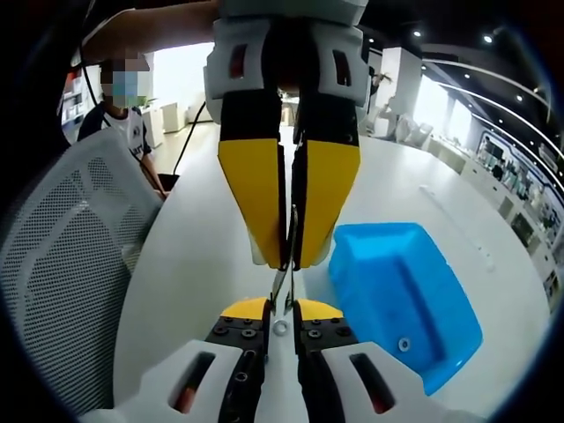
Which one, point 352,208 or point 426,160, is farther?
point 426,160

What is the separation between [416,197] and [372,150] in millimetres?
305

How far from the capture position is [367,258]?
19.4cm

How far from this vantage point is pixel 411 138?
1.789 metres

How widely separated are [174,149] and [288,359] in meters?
3.059

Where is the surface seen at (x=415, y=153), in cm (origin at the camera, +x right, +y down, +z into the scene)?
(63.7, -30.0, 71.0)

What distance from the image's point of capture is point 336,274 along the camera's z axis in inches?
6.60

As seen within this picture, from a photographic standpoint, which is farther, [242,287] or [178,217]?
[178,217]

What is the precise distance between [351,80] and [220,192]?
0.861ft

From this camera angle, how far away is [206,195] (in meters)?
0.278

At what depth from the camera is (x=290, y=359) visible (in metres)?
0.115

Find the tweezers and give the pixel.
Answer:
[279,281]

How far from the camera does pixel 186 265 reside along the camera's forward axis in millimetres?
175

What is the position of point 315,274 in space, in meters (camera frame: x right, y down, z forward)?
(0.032, 0.062, 0.185)

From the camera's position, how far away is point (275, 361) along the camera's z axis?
11.3cm

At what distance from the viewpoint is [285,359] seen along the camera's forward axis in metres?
0.116

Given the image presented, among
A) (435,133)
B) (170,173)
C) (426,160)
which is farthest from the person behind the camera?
(435,133)
